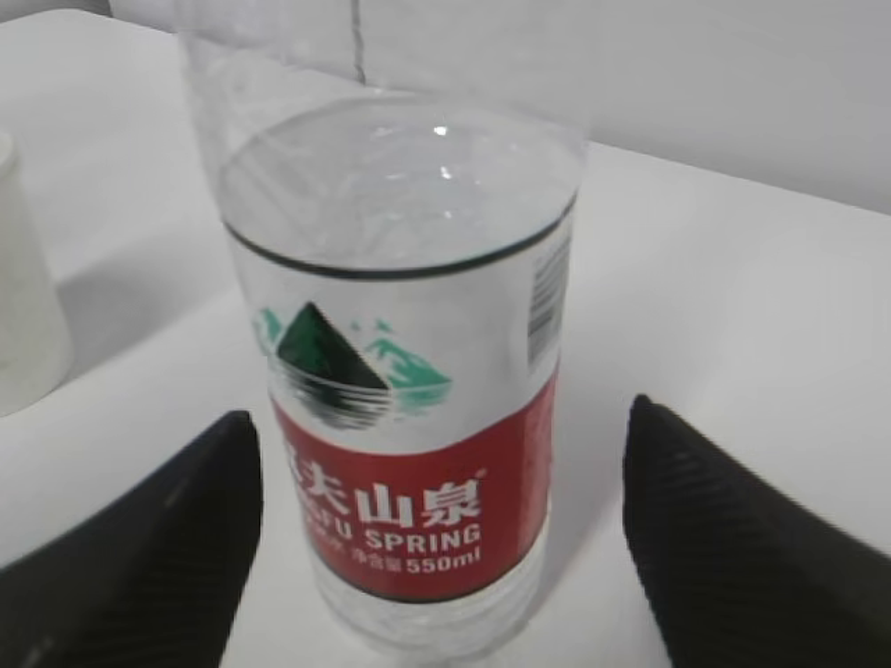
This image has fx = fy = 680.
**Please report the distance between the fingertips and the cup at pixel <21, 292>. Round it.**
21 cm

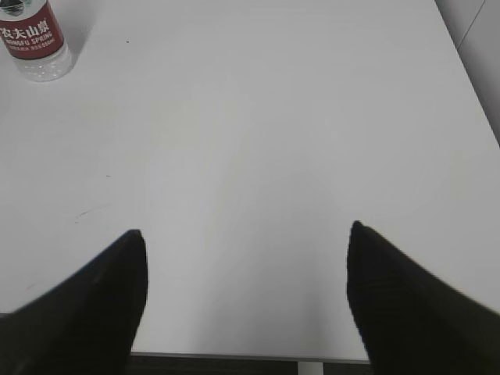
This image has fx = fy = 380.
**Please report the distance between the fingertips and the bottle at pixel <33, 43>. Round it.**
39 cm

